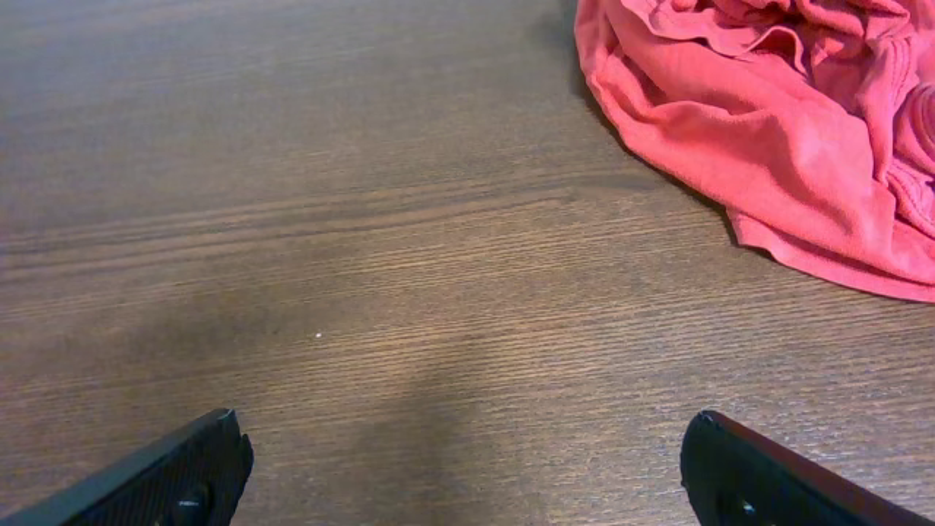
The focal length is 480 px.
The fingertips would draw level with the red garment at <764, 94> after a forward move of 6.5 inches.
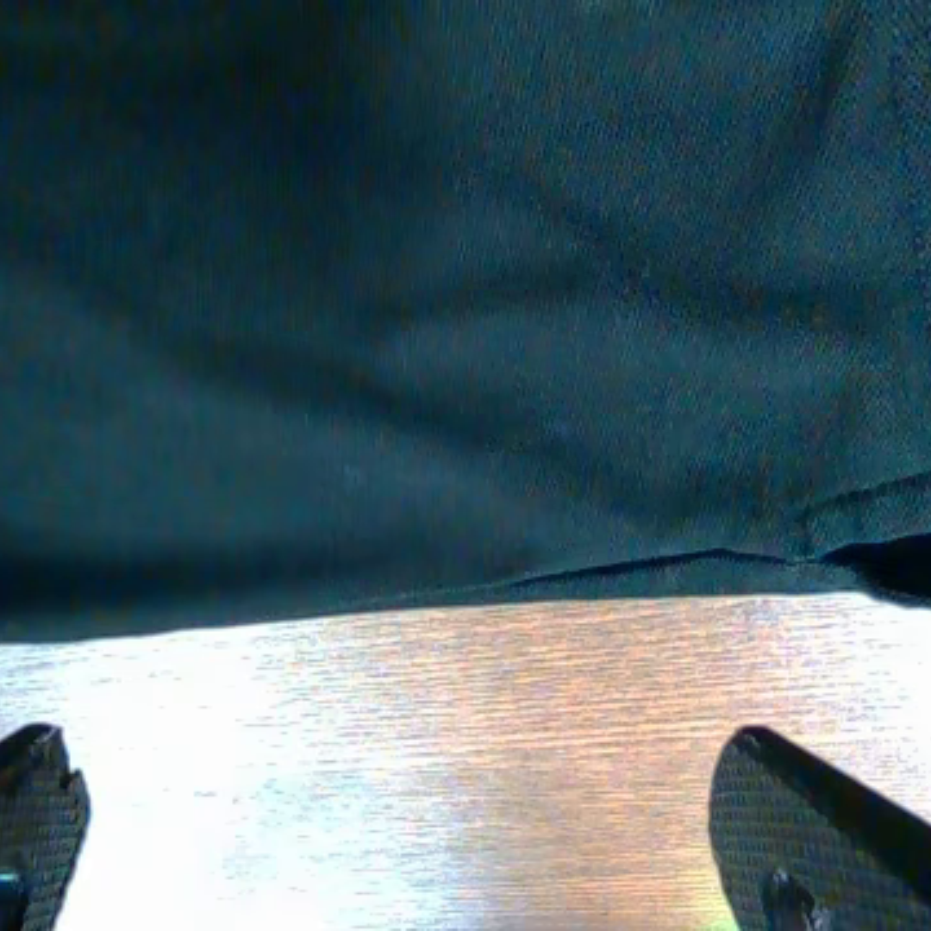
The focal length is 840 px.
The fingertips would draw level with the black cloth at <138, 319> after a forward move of 3.9 inches.
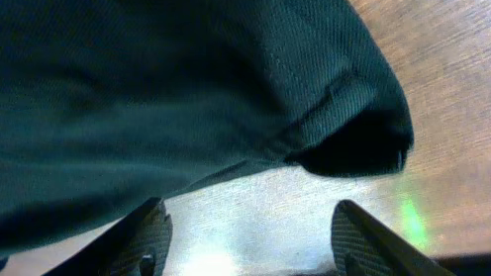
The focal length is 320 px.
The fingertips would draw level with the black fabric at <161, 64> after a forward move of 0.8 inches.
